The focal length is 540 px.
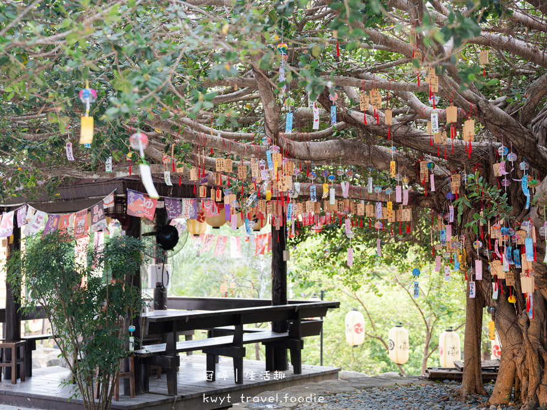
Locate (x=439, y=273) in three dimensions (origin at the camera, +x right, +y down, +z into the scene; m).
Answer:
(3.05, 1.26, 9.91)

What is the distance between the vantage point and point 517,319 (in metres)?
4.61

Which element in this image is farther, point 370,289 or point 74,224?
point 370,289

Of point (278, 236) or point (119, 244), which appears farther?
point (278, 236)

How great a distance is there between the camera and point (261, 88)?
3.29 meters

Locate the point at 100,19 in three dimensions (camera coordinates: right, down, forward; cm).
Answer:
(-80, -85, 245)

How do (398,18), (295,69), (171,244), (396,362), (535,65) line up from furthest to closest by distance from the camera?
(396,362) > (171,244) > (535,65) > (398,18) > (295,69)

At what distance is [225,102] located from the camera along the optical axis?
4521 mm

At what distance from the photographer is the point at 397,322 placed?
478 inches

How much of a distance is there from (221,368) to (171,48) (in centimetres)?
580

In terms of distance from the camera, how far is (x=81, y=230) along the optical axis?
6.36 metres

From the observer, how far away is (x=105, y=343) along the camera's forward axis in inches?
191

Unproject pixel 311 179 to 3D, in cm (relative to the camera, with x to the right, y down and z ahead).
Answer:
(40, -27, 564)

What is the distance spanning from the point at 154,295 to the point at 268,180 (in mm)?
3735

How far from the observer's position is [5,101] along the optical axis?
13.2 ft

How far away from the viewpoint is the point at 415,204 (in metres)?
5.65

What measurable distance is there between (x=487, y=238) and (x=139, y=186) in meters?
3.93

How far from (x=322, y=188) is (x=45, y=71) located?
3.45 meters

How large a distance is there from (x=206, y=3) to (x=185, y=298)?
240 inches

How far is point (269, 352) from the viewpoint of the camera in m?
7.11

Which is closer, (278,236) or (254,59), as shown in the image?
(254,59)

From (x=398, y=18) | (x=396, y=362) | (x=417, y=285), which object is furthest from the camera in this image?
(x=396, y=362)

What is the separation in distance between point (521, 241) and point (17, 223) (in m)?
5.84
